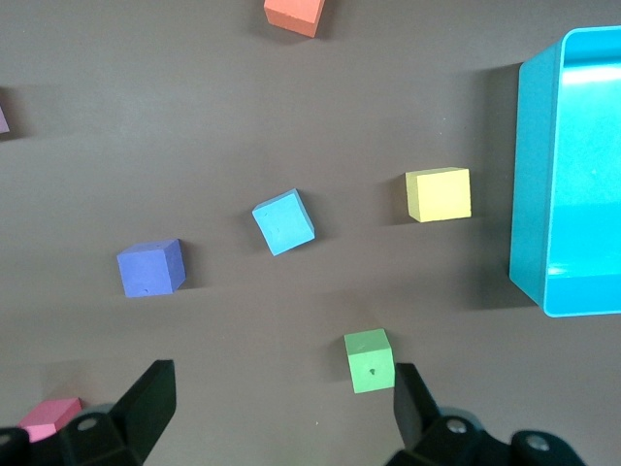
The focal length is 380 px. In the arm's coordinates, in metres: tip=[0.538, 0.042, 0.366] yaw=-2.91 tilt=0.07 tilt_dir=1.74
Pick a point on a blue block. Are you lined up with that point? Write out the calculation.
Blue block: at (283, 220)
Where the gripper would land: (302, 236)
Offset right in the picture ≈ -0.023 m
Offset up in the picture ≈ 0.020 m
Picture right, in the arm's axes = (cos(yaw), sin(yaw)) = (cos(-2.91), sin(-2.91)) = (-0.973, -0.230)
Picture up, in the arm's axes = (-sin(yaw), cos(yaw)) = (0.230, -0.973)
Move = offset right × picture right + offset up × picture up = -0.023 × (-0.973, -0.230) + 0.020 × (0.230, -0.973) = (0.027, -0.014) m
Target = tip + move = (0.538, 0.042) + (0.027, -0.014) = (0.565, 0.028) m
Length of the move = √(0.027² + (-0.014)²) = 0.030 m
Lined up (within 0.02 m)? 0.030 ≥ 0.02, so no
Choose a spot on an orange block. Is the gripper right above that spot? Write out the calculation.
Orange block: at (298, 16)
Where the gripper would land: (302, 236)
Offset right in the picture ≈ -0.001 m
Offset up in the picture ≈ 0.251 m
Picture right, in the arm's axes = (cos(yaw), sin(yaw)) = (cos(-2.91), sin(-2.91)) = (-0.973, -0.230)
Picture up, in the arm's axes = (-sin(yaw), cos(yaw)) = (0.230, -0.973)
Move = offset right × picture right + offset up × picture up = -0.001 × (-0.973, -0.230) + 0.251 × (0.230, -0.973) = (0.059, -0.244) m
Target = tip + move = (0.538, 0.042) + (0.059, -0.244) = (0.597, -0.202) m
Length of the move = √(0.059² + (-0.244)²) = 0.251 m
Lined up (within 0.02 m)? 0.251 ≥ 0.02, so no
